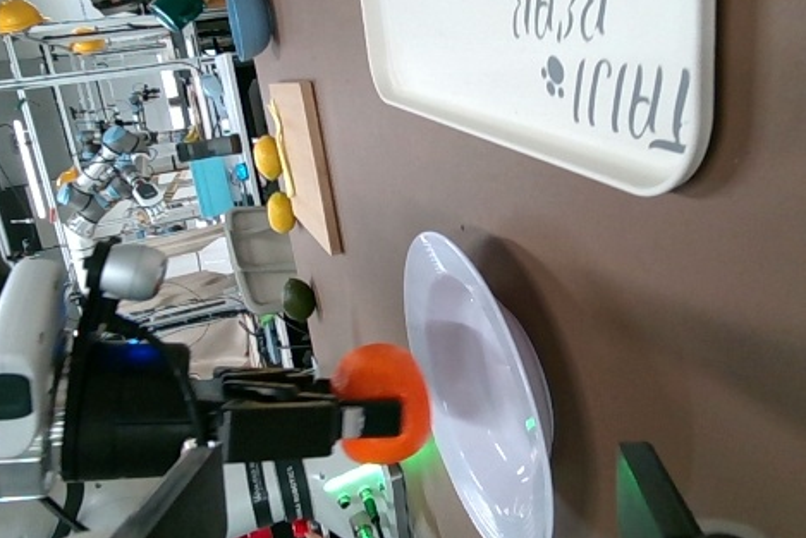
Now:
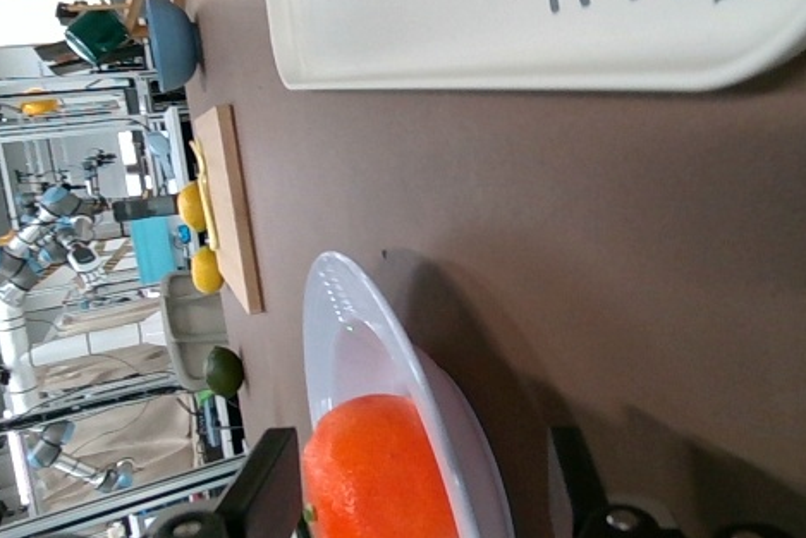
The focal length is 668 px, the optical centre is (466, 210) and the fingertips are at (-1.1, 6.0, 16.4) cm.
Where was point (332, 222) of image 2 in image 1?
[416, 197]
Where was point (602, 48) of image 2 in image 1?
[599, 152]
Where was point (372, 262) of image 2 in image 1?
[452, 232]
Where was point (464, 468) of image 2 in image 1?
[524, 365]
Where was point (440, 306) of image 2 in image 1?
[504, 267]
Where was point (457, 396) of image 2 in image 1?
[518, 327]
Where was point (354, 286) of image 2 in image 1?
[452, 256]
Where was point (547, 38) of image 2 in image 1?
[572, 134]
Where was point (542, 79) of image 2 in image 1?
[568, 165]
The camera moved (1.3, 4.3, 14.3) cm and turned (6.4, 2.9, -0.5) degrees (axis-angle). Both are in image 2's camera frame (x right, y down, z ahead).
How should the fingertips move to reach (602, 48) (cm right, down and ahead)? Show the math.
Same point in image 1: (599, 152)
Lens distortion: small
Without the rotation = (599, 152) rotated by (-6.4, -2.9, 0.5) degrees = (564, 228)
Shift in y = 228 - 48 = 180 px
Pixels from centre = 228 - 210 = 18 px
Depth = (focal length * move down - pixels from centre * move ahead) / shift = (668 * 4.3 - 18 * 14.3) / 180 = (2872.4 - 257.4) / 180 = 2615 / 180 = 14.5 cm
Right of the camera = (x - centre x) * depth / focal length = (602 - 466) * 14.5 / 668 = 3.0 cm
Down from the camera = (y - centre y) * depth / focal length = (48 - 210) * 14.5 / 668 = -3.5 cm
Offset = (right, down, depth) - fingertips = (3.0, -3.5, 14.5) - (-1.1, 6.0, 16.4) = (4.1, -9.5, -1.9) cm
Between the fingers? no
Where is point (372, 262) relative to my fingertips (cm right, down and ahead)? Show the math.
Same point in image 1: (452, 232)
Lens distortion: small
Without the rotation = (452, 232) rotated by (-6.4, -2.9, 0.5) degrees = (417, 307)
Shift in x = 417 - 372 = 45 px
Pixels from centre = 417 - 466 = -49 px
Depth = (focal length * move right - pixels from centre * move ahead) / shift = (668 * 1.3 - (-49) * 14.3) / 45 = (868.4 - (-700.7)) / 45 = 1569.1 / 45 = 34.9 cm
Right of the camera = (x - centre x) * depth / focal length = (372 - 466) * 34.9 / 668 = -4.9 cm
Down from the camera = (y - centre y) * depth / focal length = (262 - 210) * 34.9 / 668 = 2.7 cm
Offset = (right, down, depth) - fingertips = (-4.9, 2.7, 34.9) - (-1.1, 6.0, 16.4) = (-3.8, -3.3, 18.5) cm
Between the fingers? no
